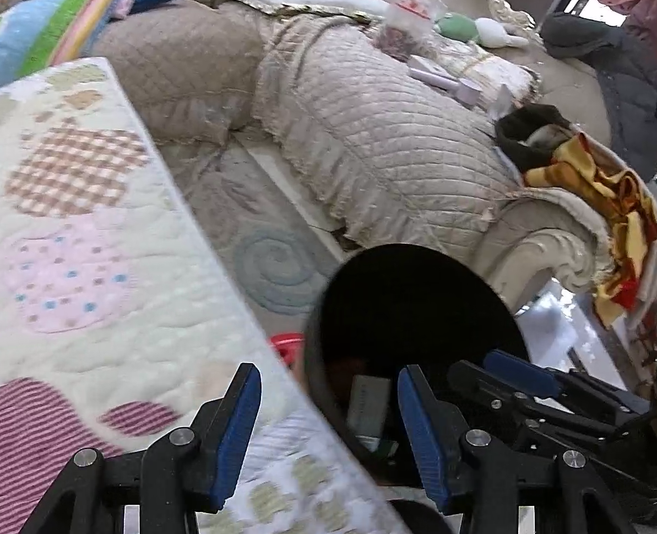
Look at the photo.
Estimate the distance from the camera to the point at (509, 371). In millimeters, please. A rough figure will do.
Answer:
200 mm
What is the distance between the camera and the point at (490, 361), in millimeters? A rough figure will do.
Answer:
213 mm
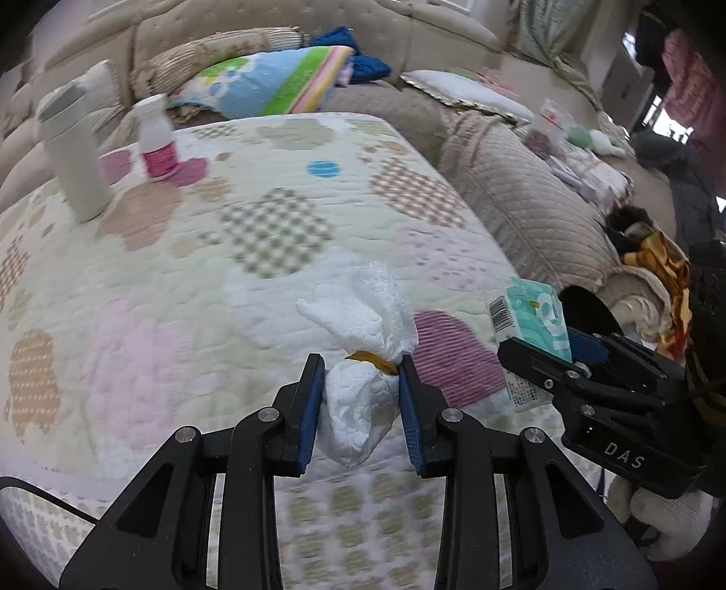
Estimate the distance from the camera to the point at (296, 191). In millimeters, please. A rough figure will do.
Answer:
283 mm
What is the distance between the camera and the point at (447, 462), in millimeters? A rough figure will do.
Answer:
63 mm
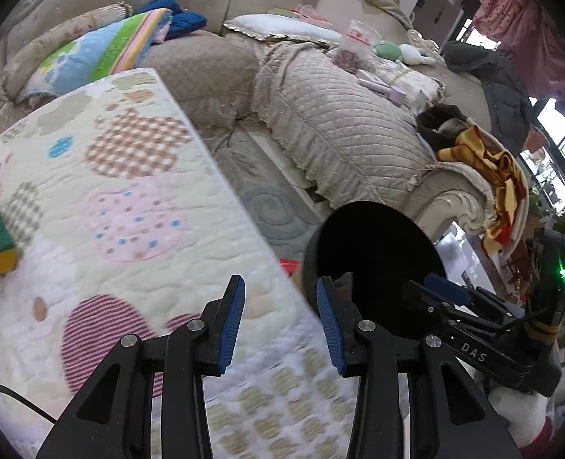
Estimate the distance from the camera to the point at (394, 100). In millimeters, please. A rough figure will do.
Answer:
745 mm
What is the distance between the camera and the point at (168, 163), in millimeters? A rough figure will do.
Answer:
202 mm
